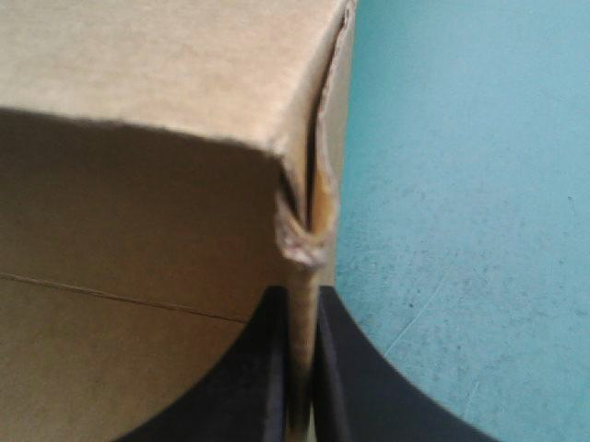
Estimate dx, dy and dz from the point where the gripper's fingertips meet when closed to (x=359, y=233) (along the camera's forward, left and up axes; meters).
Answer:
(0.160, -0.040, 0.011)

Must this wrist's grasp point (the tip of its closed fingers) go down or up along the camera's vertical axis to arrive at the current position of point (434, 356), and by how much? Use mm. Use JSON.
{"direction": "down", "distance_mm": 51}

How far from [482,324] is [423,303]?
3.2 centimetres

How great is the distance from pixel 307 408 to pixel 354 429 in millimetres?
43

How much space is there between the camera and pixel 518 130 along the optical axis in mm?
307

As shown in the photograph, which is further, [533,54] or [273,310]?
[533,54]

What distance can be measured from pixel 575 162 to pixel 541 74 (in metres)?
0.08

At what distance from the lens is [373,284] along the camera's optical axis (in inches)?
10.45

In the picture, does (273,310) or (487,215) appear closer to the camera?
(273,310)

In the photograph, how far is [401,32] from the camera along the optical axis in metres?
0.37

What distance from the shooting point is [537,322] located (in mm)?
245

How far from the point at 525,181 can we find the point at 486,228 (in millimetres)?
43

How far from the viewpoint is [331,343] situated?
0.09m

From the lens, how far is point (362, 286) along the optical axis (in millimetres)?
266

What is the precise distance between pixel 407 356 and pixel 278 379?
0.613 feet

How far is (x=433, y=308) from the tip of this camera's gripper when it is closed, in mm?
156

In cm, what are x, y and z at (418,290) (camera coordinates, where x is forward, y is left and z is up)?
(26.1, -7.1, -5.2)

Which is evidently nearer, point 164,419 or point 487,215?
point 164,419

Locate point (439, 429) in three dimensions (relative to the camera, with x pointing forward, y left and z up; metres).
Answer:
(0.061, -0.019, -0.031)

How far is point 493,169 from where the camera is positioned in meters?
0.29

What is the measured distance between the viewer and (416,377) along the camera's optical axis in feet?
0.78

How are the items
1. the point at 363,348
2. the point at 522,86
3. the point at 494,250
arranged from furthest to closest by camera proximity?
the point at 522,86
the point at 494,250
the point at 363,348

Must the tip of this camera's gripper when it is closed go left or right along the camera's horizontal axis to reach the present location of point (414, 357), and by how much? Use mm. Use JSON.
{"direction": "right", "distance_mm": 63}

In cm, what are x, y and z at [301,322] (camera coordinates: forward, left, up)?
(8.9, -0.2, -2.4)

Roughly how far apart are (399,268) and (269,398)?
0.21 metres

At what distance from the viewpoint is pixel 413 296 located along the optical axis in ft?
0.85

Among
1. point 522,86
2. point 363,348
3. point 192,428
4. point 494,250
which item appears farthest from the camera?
point 522,86
